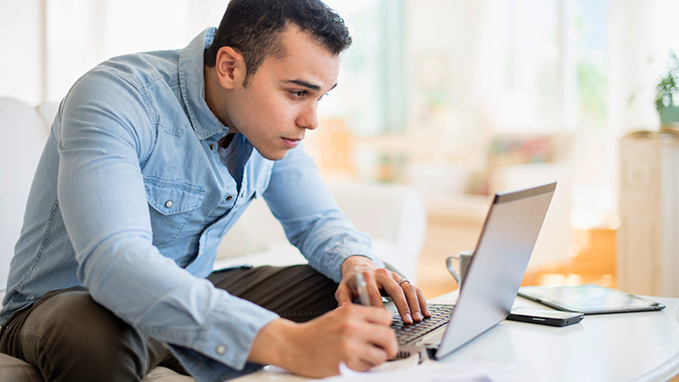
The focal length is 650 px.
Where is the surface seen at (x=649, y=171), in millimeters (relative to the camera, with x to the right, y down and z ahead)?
(1134, -71, 2391)

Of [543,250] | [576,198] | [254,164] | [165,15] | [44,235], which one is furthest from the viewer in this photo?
[576,198]

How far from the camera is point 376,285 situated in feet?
3.51

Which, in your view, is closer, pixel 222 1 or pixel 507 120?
pixel 222 1

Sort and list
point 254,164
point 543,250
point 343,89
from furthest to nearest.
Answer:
1. point 343,89
2. point 543,250
3. point 254,164

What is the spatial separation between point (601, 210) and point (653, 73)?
106 cm

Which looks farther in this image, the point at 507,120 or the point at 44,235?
the point at 507,120

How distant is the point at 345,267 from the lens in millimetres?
1180

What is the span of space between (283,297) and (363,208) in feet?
3.55

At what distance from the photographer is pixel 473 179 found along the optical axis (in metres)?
3.96

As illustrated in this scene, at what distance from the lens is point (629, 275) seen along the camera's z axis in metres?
2.51

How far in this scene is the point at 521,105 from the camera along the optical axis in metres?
5.15

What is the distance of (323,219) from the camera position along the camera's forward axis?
137cm

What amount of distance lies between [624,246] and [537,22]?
10.4 ft

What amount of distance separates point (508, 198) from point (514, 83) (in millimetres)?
4964

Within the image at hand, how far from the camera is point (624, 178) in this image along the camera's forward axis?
8.34 ft

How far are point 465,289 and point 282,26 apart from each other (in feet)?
1.83

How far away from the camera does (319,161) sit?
6.56 metres

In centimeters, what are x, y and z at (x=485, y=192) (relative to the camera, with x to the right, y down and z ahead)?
(86, 1, 383)

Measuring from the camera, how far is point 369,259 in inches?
47.6

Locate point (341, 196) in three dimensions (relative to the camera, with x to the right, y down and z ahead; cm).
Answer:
(1, 2, 235)

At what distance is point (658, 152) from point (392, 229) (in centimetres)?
100

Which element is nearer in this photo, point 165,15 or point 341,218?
point 341,218
